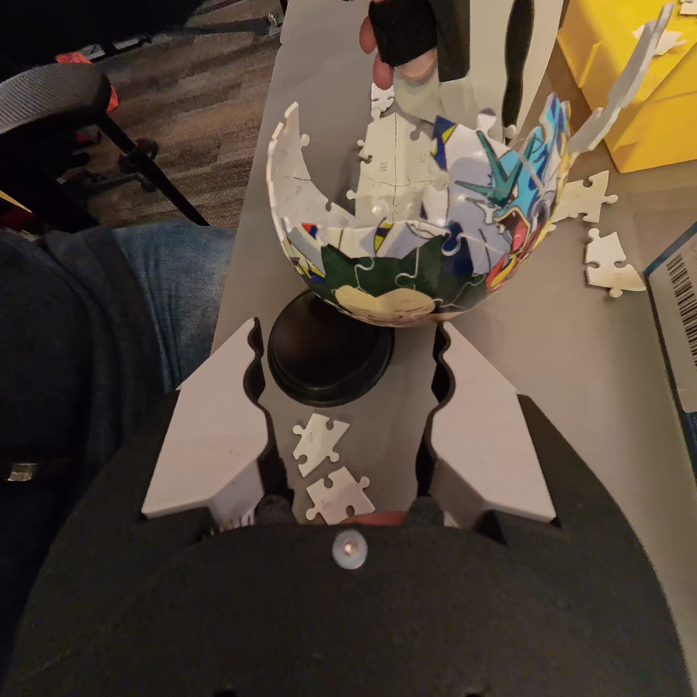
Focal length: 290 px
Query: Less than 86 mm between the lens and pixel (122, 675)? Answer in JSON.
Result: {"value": true}
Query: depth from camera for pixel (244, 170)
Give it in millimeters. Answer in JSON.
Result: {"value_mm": 1408}
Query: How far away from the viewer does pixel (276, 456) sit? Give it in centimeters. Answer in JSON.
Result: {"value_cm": 8}
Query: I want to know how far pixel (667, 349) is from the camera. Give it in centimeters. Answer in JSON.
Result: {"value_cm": 15}
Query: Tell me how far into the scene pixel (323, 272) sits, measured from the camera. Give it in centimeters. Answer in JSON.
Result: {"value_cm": 12}
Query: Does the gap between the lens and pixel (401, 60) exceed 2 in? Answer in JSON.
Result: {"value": true}
